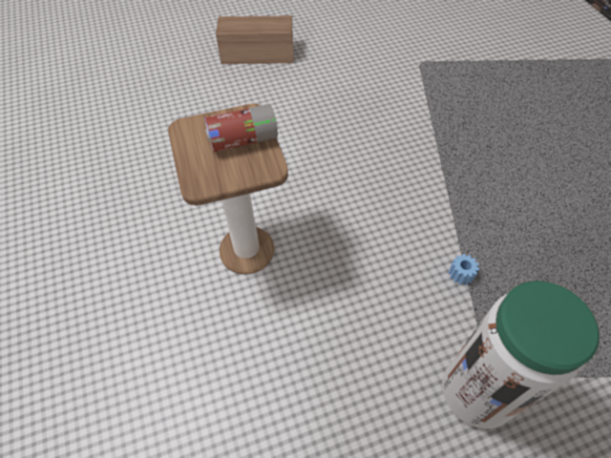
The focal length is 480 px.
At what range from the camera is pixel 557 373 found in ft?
0.918

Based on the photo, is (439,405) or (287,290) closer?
(439,405)

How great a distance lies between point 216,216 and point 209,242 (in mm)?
34

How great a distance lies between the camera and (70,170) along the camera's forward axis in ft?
1.832

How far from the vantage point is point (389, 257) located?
1.609 feet

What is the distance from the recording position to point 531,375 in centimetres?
28.8

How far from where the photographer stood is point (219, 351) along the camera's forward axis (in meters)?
0.436

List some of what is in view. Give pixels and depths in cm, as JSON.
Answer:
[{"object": "battery", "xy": [242, 127], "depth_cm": 34.9}, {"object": "block", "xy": [255, 39], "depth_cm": 63.2}, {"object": "jar", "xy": [520, 353], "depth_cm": 28.0}, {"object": "gear", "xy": [463, 269], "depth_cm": 46.1}]

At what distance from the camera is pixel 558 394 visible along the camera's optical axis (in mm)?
413

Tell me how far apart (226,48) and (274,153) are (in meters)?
0.342

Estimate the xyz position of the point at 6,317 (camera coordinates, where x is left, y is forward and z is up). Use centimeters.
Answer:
(28.3, 45.6, -8.4)

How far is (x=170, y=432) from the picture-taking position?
1.306 ft

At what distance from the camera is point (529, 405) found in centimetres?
33.4

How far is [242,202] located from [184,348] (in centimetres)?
14.6

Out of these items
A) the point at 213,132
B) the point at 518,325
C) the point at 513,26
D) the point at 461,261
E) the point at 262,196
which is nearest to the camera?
the point at 518,325

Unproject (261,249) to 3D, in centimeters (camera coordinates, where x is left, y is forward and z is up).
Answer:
(4.5, 48.7, -2.1)

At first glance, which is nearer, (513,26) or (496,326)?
(496,326)

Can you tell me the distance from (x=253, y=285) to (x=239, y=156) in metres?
0.156
